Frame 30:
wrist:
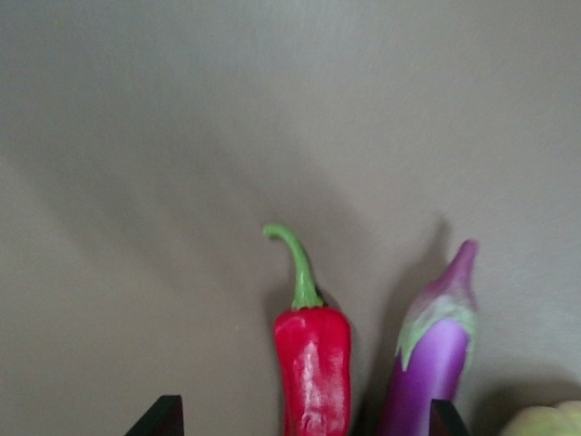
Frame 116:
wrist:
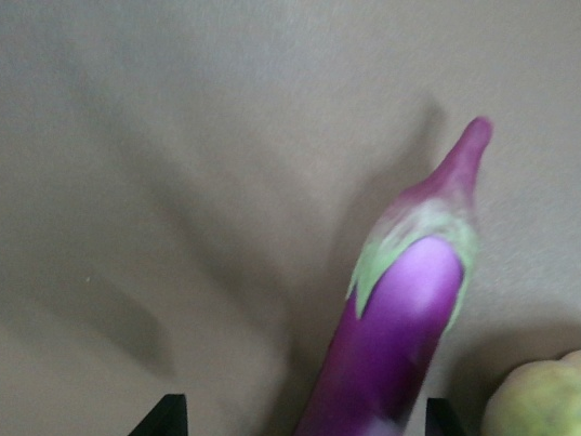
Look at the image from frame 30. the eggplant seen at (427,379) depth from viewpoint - 207 mm
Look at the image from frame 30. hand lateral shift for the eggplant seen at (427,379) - right 57 mm
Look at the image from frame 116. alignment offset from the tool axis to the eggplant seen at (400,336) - right 32 mm / up 42 mm
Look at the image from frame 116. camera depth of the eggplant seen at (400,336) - 133 mm
